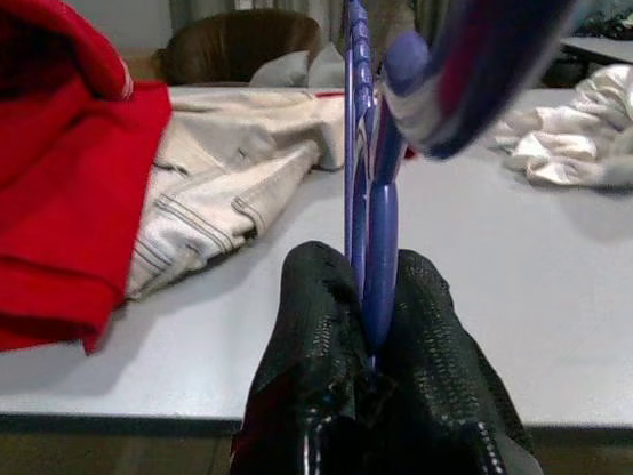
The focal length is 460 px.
### Guess how far the surface at (103, 286) is from the lens. A rough figure will do.
Its depth is about 10 in.

### Which one is deeper in the image, the surface at (278, 182) or the surface at (594, 82)?
It would be the surface at (594, 82).

### closer to camera: the surface at (629, 159) or the surface at (147, 233)?
The surface at (147, 233).

### Give an estimate of the distance between the surface at (629, 159) and the surface at (147, 233). A rough figure will do.
Best guess: 17 in.

### What's the distance between the surface at (370, 403) and the surface at (594, 82)? A rough figure will do.
23 in

